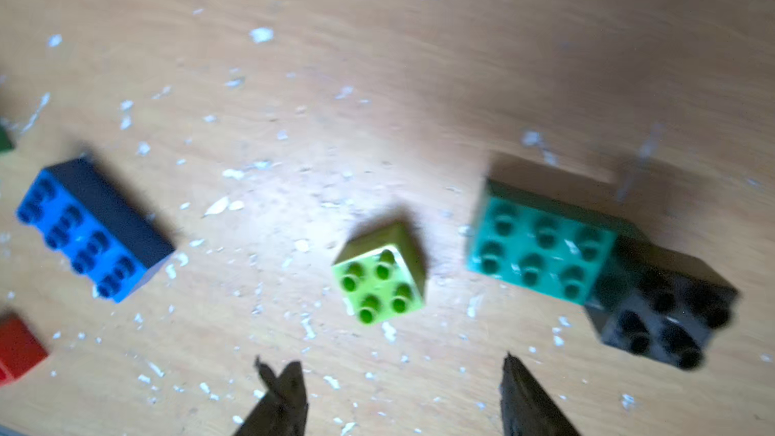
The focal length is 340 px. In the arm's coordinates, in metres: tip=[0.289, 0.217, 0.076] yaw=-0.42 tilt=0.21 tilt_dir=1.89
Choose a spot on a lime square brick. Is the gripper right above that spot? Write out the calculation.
Lime square brick: at (380, 271)
Spot straight below the gripper: (415, 269)
Error right in the image: about -0.014 m
Error up in the image: about 0.000 m
Image right, in the arm's axes = (cos(yaw), sin(yaw)) = (cos(-0.42), sin(-0.42)) = (0.913, -0.408)
Image up, in the arm's axes = (-sin(yaw), cos(yaw)) = (0.408, 0.913)
Move = error right * image right + error up * image up = -0.014 * (0.913, -0.408) + 0.000 * (0.408, 0.913) = (-0.013, 0.006) m
Target = tip + move = (0.289, 0.217) + (-0.013, 0.006) = (0.276, 0.223) m
Length of the move = sqrt((-0.013)^2 + 0.006^2) = 0.014 m
Lined up (within 0.02 m)? 0.014 < 0.02, so yes
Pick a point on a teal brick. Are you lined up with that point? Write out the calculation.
Teal brick: at (543, 241)
Spot straight below the gripper: (415, 269)
Error right in the image: about 0.048 m
Error up in the image: about 0.019 m
Image right, in the arm's axes = (cos(yaw), sin(yaw)) = (cos(-0.42), sin(-0.42)) = (0.913, -0.408)
Image up, in the arm's axes = (-sin(yaw), cos(yaw)) = (0.408, 0.913)
Move = error right * image right + error up * image up = 0.048 * (0.913, -0.408) + 0.019 * (0.408, 0.913) = (0.052, -0.002) m
Target = tip + move = (0.289, 0.217) + (0.052, -0.002) = (0.341, 0.215) m
Length of the move = sqrt(0.052^2 + (-0.002)^2) = 0.052 m
Lined up (within 0.02 m)? 0.052 >= 0.02, so no
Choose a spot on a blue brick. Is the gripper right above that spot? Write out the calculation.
Blue brick: at (87, 222)
Spot straight below the gripper: (415, 269)
Error right in the image: about -0.156 m
Error up in the image: about 0.010 m
Image right, in the arm's axes = (cos(yaw), sin(yaw)) = (cos(-0.42), sin(-0.42)) = (0.913, -0.408)
Image up, in the arm's axes = (-sin(yaw), cos(yaw)) = (0.408, 0.913)
Move = error right * image right + error up * image up = -0.156 * (0.913, -0.408) + 0.010 * (0.408, 0.913) = (-0.138, 0.073) m
Target = tip + move = (0.289, 0.217) + (-0.138, 0.073) = (0.151, 0.290) m
Length of the move = sqrt((-0.138)^2 + 0.073^2) = 0.156 m
Lined up (within 0.02 m)? 0.156 >= 0.02, so no
